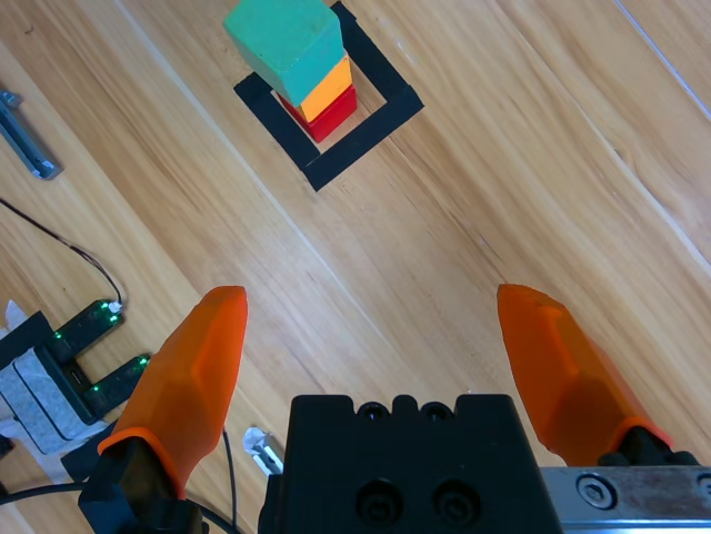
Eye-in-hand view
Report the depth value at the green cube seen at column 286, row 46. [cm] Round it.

21

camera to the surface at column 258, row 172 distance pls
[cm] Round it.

33

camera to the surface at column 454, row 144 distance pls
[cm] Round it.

32

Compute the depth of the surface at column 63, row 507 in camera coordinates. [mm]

342

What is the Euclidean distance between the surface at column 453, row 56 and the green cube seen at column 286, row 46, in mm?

164

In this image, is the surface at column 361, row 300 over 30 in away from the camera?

no

